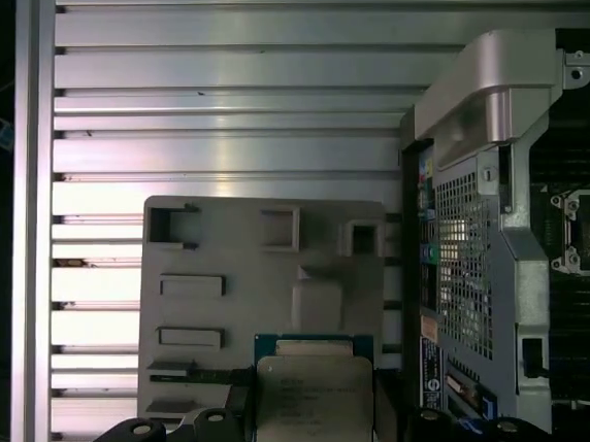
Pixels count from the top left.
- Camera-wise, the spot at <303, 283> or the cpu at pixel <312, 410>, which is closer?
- The cpu at pixel <312, 410>.
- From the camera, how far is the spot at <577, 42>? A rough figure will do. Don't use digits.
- Two hundred ten millimetres.
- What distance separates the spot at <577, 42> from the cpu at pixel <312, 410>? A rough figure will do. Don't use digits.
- Two hundred twenty-one millimetres.
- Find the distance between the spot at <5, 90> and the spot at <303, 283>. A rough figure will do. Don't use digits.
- One thousand three hundred fifty millimetres.
